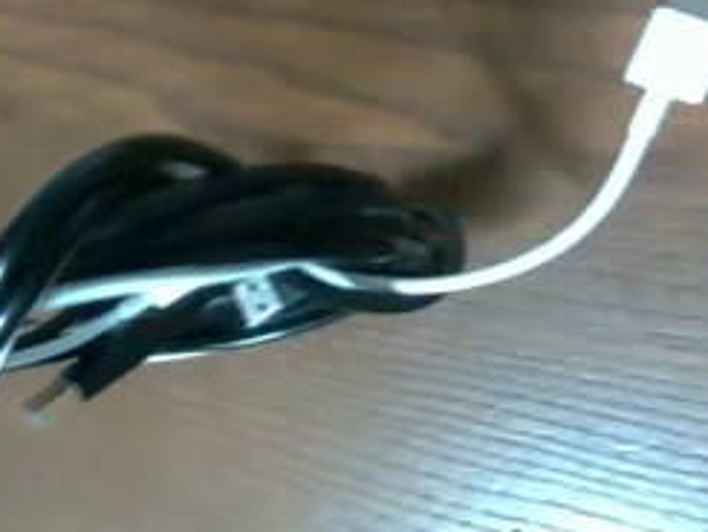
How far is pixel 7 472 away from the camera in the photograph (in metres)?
0.34

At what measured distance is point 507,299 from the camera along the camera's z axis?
23.2cm

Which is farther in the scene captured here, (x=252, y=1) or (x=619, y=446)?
(x=252, y=1)

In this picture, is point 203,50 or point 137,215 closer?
point 137,215

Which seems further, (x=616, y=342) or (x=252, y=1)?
(x=252, y=1)

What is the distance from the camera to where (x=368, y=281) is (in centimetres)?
17.5

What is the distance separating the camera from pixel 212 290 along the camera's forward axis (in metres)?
0.16

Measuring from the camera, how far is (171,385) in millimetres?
290

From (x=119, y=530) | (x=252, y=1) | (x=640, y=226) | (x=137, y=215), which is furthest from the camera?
(x=119, y=530)

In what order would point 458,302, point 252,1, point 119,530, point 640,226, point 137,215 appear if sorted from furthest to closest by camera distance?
point 119,530
point 252,1
point 458,302
point 640,226
point 137,215

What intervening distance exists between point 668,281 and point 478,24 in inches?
3.02

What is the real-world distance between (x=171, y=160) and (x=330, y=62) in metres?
0.10

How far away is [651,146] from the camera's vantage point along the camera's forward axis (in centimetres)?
21.4

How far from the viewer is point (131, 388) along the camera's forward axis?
30.0 cm

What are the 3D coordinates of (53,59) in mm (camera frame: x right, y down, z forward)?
(-102, -70, 314)

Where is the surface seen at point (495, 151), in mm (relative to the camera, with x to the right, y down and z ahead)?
(34, -27, 233)

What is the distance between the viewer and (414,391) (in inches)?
9.69

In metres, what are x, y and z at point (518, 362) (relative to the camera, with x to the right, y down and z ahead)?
(0.039, 0.024, 0.231)

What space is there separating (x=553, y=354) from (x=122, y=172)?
11.6 centimetres

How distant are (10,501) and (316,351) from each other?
152 millimetres

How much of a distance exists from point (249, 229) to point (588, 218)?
87 millimetres

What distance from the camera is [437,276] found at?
0.630ft

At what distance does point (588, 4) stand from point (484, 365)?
88 millimetres
